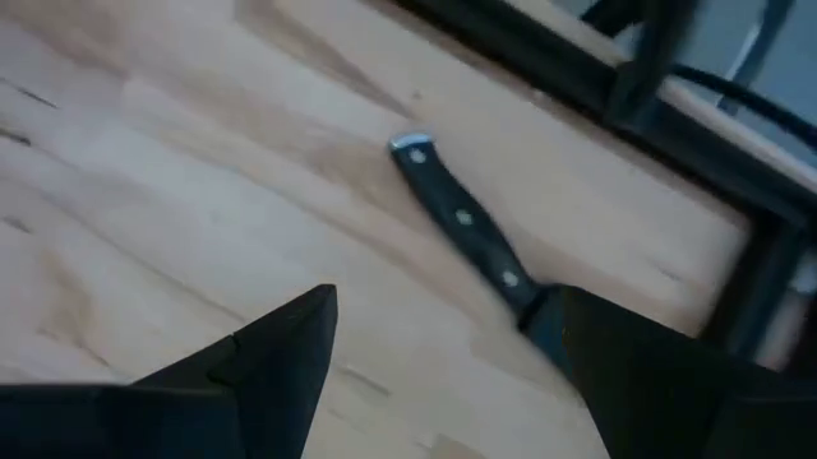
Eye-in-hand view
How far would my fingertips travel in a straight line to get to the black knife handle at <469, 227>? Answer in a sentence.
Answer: That's about 9.7 cm.
